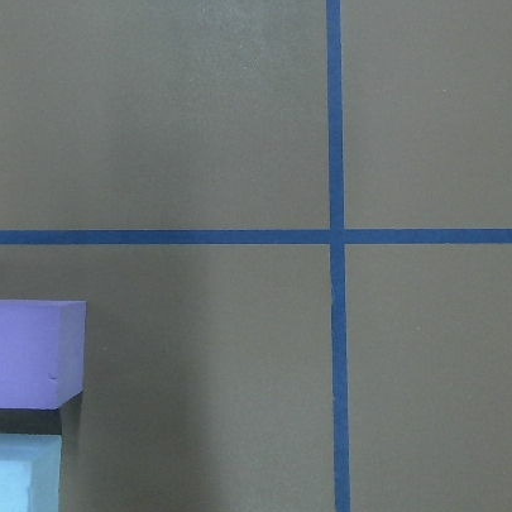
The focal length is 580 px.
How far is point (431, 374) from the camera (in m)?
0.393
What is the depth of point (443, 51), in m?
0.417
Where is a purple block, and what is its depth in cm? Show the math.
Location: (22, 347)
Endpoints: (18, 407), (21, 301)
Span in pixels = √((21 - 18)² + (407 - 301)²) = 106 px
Actual span ≈ 6.1 cm
Distance from the camera = focal length × actual span / span in pixels = 580 × 6.1 / 106 = 33.4 cm
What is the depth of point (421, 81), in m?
0.415
